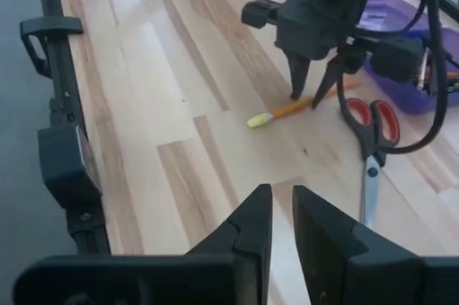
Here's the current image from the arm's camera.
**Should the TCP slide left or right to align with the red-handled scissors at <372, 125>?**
I'd say right.

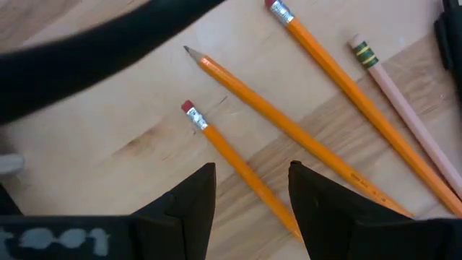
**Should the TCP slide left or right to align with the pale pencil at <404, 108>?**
I'd say right.

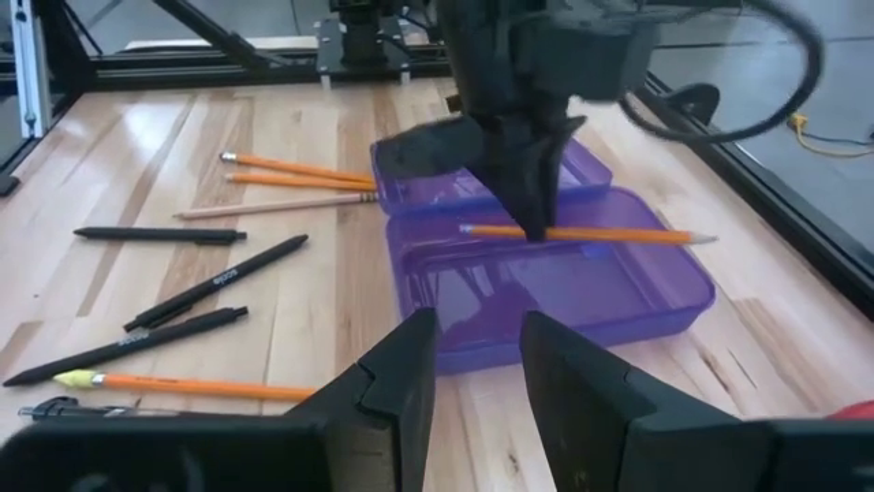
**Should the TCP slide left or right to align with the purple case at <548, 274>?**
I'd say right.

